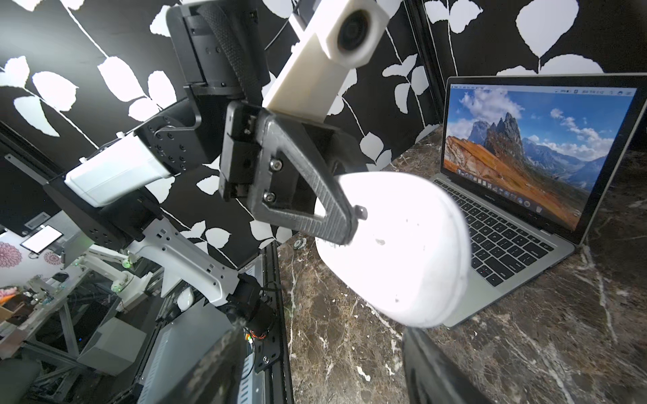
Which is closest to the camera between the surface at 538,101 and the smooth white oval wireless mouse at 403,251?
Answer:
smooth white oval wireless mouse at 403,251
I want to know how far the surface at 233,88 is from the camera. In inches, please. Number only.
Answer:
6.8
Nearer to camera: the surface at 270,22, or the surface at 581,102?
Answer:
surface at 581,102
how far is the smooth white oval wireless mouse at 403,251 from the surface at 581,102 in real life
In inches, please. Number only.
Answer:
14.8
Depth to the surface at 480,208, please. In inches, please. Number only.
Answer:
17.6
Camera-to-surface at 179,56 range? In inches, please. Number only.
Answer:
6.3
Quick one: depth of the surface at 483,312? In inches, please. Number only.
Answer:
13.3
